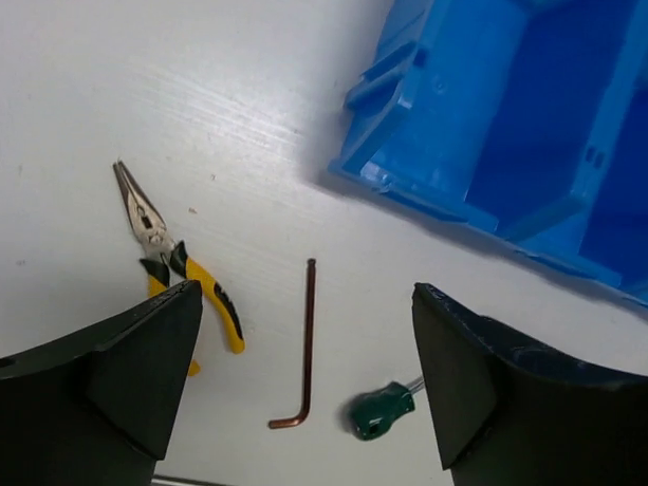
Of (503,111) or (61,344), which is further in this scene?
(503,111)

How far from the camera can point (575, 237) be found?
0.426 m

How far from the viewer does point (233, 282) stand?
32.9 centimetres

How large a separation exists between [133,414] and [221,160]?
0.246m

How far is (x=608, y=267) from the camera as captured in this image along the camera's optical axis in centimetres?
39.3

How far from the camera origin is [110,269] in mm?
301

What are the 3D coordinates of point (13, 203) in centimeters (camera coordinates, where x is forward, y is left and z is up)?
(27.8, 21.2, 2.7)

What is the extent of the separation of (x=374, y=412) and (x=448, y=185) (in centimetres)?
20.8

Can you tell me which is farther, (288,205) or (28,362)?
(288,205)

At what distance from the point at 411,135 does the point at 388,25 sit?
8.9 centimetres

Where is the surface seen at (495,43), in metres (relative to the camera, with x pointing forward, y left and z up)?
(0.376, -0.156, 0.181)

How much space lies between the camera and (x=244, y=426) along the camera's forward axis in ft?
1.129

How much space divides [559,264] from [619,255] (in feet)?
0.211

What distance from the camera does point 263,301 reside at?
33.9cm

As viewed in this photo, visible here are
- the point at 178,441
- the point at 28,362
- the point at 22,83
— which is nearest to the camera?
the point at 28,362

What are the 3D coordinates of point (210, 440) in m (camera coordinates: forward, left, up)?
(0.337, 0.093, -0.162)

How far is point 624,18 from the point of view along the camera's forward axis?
288 millimetres

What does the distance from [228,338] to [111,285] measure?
3.76 inches

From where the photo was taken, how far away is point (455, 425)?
10.2cm

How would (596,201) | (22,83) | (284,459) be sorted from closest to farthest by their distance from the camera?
(22,83) → (284,459) → (596,201)

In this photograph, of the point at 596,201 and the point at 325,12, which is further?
the point at 596,201

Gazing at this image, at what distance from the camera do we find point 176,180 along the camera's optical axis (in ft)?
1.013

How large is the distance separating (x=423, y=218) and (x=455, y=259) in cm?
5.3
